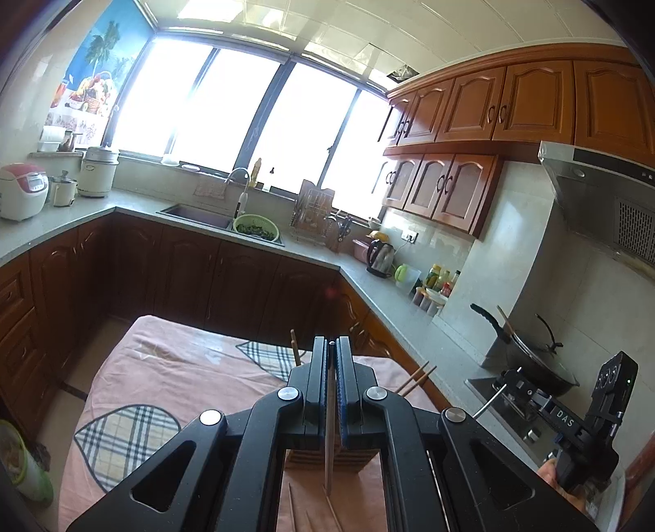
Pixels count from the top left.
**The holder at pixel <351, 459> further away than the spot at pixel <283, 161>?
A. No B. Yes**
A. No

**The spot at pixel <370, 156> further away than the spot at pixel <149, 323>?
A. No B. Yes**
B. Yes

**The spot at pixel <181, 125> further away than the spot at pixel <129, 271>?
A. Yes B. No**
A. Yes

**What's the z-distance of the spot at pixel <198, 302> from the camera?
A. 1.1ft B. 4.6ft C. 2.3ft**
B. 4.6ft

